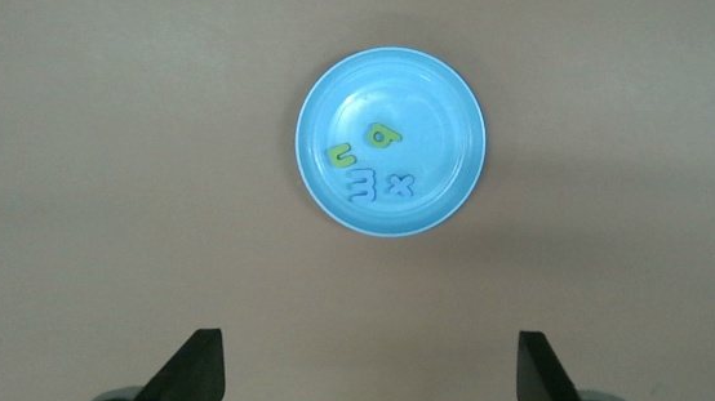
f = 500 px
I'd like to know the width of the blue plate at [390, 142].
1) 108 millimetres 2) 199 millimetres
2) 199 millimetres
